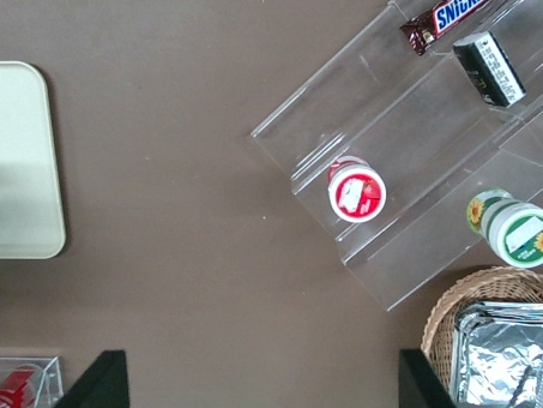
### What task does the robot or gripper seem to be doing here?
It seems to be picking up or arranging small packaged items among the holders on the surface.

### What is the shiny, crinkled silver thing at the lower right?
It looks like a package or block wrapped in silver foil.

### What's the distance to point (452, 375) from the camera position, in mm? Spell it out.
Six hundred two millimetres.

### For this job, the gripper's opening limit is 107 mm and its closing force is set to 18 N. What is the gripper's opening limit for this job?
The gripper's opening limit is 107 mm.

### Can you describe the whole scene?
A brown surface is seen from above, with a clear stepped rack holding a Snickers bar, a dark box and small round containers with white lids. A pale tray sits on the left, a clear bin with a red can is at the lower left, and a woven basket with a foil-wrapped item is at the lower right. Two dark gripper fingers show at the bottom edge.

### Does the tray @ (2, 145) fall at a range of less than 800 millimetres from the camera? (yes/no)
Yes.

